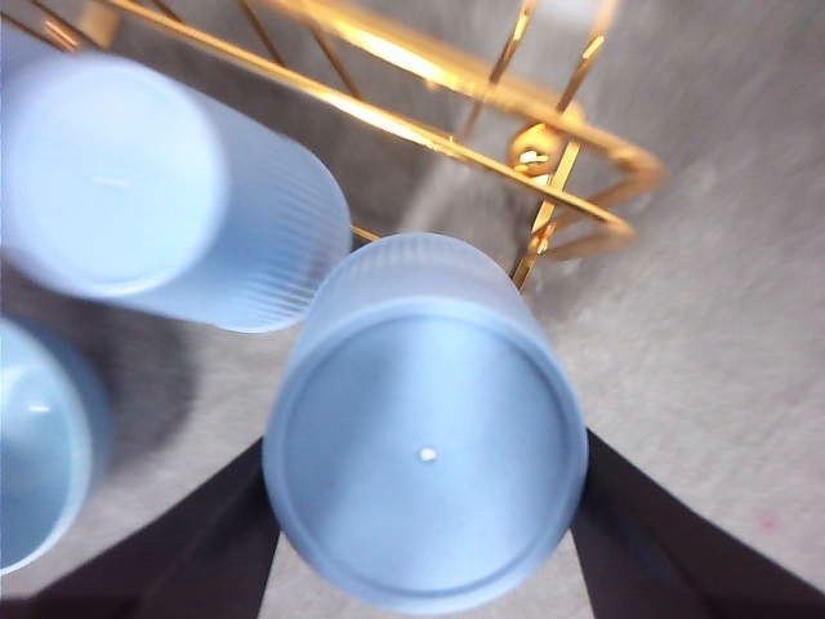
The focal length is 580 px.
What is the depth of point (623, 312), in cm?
27.3
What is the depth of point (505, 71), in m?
0.265
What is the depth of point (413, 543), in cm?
9.9
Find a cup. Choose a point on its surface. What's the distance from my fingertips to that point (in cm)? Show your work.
Where the fingertips would meet: pixel (427, 447), depth ≈ 12.3 cm
Cup: pixel (426, 441), depth ≈ 9.7 cm
Forward = object depth − fingertip depth = 9.7 − 12.3 = -2.6 cm
Right of the fingertips ≈ 0.0 cm
Down from the fingertips ≈ -0.7 cm
Total distance = √(forward² + right² + down²) = √((-2.6)² + 0.0² + (-0.7)²) = 2.7 cm
